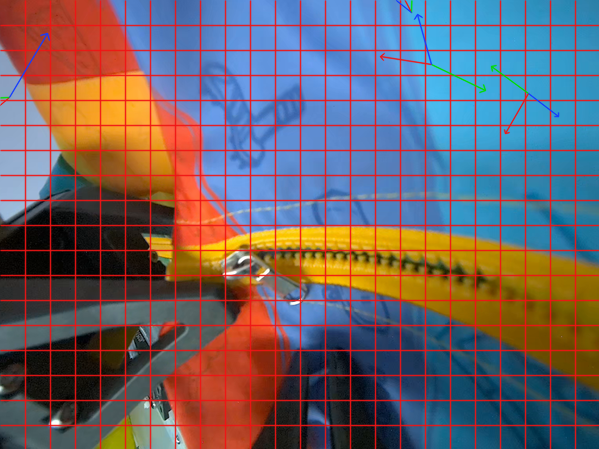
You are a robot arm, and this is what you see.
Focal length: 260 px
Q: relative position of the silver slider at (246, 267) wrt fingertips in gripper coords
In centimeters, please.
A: left by 2.2; up by 3.2; forward by 1.1
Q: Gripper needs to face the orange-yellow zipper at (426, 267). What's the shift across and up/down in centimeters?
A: right by 2.8; up by 4.8
